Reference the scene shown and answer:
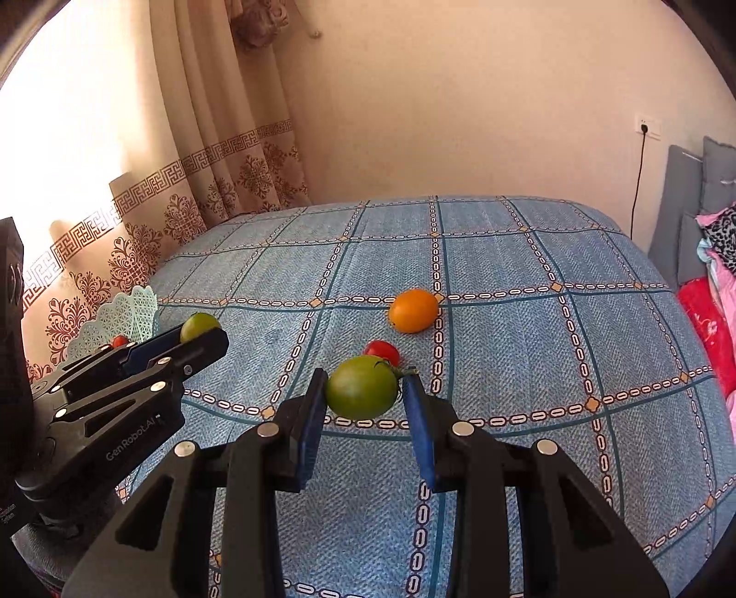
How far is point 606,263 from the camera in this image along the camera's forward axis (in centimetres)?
24.8

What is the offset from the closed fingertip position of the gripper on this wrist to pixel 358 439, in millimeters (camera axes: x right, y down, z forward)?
(-6, 58, 52)

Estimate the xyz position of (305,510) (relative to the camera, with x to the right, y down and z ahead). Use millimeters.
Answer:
(-39, 133, 144)

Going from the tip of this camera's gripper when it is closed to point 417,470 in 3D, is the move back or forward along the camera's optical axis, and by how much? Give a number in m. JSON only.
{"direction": "forward", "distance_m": 0.028}

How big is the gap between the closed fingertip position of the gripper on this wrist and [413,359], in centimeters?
10.3

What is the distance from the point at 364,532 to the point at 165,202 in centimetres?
67.8

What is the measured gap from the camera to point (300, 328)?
272 mm

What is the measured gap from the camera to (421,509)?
13.6 cm

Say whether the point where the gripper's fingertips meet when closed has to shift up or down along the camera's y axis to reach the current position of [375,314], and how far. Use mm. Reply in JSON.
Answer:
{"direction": "up", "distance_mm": 26}

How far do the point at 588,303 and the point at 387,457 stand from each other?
0.774ft

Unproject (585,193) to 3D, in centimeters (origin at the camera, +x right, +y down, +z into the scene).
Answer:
(91.4, -45.7, 84.4)

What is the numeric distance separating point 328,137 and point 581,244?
0.981 m

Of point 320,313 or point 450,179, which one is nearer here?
point 320,313

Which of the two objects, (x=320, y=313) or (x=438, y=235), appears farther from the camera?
(x=438, y=235)

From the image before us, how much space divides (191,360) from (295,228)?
35.5cm

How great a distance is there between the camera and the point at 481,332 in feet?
0.752

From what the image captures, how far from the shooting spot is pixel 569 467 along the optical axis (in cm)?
5.3

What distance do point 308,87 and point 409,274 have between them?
97.8 centimetres

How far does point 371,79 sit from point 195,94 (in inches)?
24.31

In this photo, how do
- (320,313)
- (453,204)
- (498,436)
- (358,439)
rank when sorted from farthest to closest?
1. (453,204)
2. (320,313)
3. (358,439)
4. (498,436)

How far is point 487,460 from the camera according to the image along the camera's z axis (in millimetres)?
62

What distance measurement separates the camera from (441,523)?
4.98 inches

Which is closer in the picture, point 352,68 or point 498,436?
point 498,436

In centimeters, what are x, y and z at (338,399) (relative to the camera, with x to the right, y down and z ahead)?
(-1.0, 3.7, 10.5)

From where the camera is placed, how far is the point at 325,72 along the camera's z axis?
0.779m

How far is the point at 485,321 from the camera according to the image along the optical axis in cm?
23.7

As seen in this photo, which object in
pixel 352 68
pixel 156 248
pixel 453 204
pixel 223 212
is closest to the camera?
pixel 453 204
